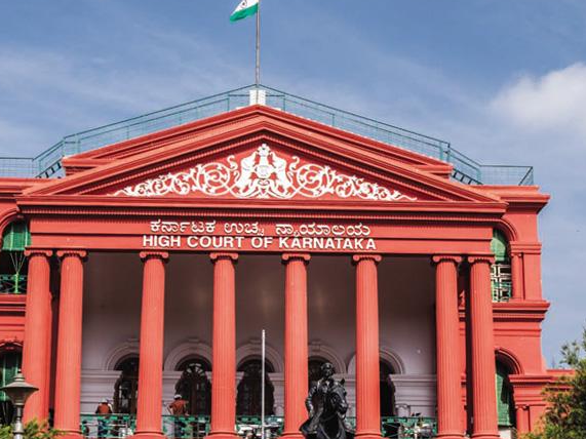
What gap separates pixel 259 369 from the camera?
47.5 meters

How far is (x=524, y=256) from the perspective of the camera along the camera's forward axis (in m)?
49.7

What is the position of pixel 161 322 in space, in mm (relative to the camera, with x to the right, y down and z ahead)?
(-4046, 3178, 41273)

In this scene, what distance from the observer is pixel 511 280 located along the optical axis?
1959 inches

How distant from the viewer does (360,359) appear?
41352 mm

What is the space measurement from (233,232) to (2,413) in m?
11.7

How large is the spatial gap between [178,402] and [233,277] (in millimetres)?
4703

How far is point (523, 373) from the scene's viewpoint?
1892 inches

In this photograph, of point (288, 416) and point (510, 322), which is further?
point (510, 322)

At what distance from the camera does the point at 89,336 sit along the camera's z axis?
153 ft

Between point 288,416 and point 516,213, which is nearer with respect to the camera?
point 288,416

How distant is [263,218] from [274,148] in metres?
2.28

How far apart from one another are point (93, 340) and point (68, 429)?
731 centimetres

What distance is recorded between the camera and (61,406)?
39965 millimetres

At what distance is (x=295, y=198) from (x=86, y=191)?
21.4ft

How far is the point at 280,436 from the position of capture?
133 feet

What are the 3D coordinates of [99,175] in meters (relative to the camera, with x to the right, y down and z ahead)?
(-6.03, -1.36, 41.59)

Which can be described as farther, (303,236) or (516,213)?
(516,213)

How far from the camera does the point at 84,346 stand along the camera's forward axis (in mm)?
46518

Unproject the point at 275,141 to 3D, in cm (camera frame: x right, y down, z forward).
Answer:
(-55, -246, 4212)

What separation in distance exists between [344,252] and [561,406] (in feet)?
30.8
